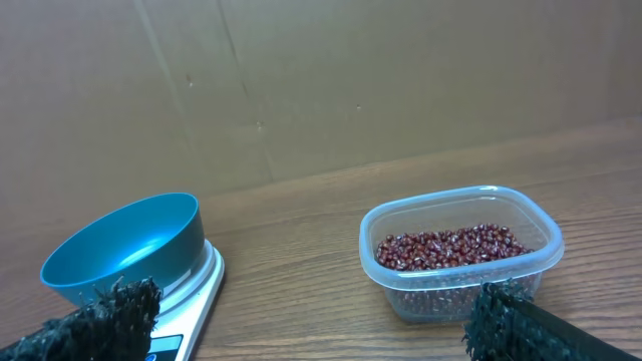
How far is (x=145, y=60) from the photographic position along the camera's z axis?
22.83 inches

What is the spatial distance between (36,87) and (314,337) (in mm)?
700

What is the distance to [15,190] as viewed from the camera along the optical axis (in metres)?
0.721

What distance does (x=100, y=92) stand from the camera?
2.007ft

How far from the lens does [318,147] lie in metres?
0.617

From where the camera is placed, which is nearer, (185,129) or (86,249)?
(86,249)

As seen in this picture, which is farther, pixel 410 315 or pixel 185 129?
pixel 185 129

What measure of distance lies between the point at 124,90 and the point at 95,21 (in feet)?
0.393

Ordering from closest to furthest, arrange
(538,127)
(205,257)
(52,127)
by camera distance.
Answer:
(205,257), (538,127), (52,127)

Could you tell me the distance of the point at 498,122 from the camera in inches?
22.25

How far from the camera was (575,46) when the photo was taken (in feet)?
1.658

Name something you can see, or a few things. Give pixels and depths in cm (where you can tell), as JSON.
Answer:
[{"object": "brown cardboard wall", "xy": [402, 69], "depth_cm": 54.6}, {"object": "blue bowl", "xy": [126, 246], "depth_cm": 42.6}, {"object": "clear tub", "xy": [456, 276]}, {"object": "white scale", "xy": [191, 300], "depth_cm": 35.5}]

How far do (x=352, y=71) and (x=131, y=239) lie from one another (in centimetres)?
42.2

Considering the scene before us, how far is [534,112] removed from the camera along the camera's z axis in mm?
552

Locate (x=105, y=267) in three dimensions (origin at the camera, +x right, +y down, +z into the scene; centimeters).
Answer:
(-26.5, 11.0, 40.3)

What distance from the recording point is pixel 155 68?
58.4cm

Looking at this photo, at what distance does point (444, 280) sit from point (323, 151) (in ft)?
1.339

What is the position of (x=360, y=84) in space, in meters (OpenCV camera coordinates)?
(0.073, -0.163, 0.563)
